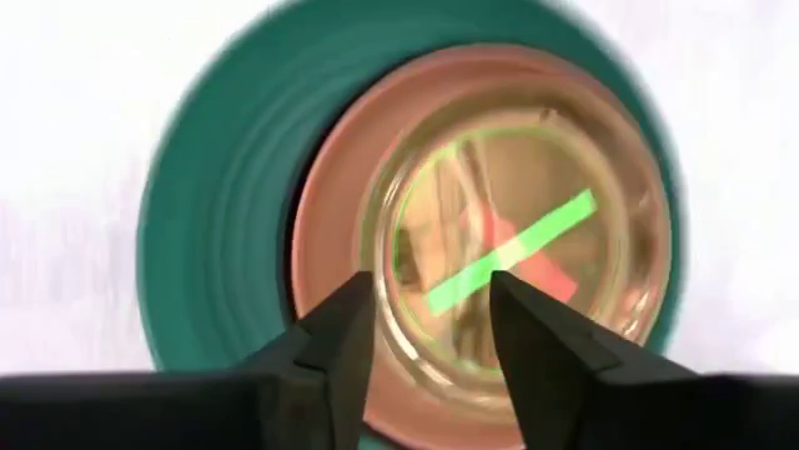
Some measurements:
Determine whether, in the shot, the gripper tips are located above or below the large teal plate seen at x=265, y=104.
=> below
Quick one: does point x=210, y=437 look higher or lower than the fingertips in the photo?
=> lower
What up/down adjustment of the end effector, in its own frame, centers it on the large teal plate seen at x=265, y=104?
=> up: 4.2cm
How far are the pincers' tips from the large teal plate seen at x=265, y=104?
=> 13.9cm
